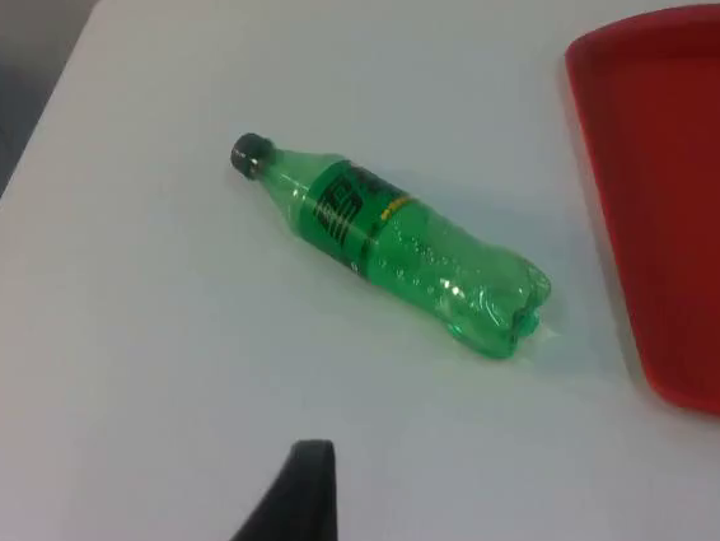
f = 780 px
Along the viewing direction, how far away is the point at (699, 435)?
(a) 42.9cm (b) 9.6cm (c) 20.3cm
(a) 42.9cm
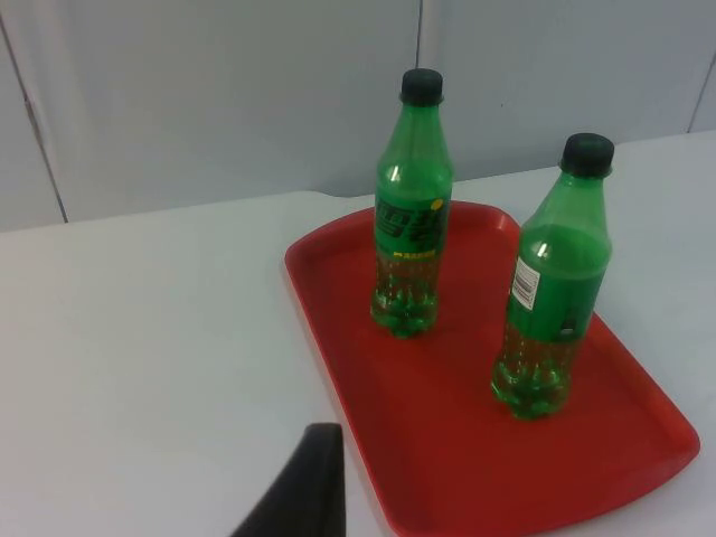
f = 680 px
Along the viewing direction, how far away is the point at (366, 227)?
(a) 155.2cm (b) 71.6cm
(b) 71.6cm
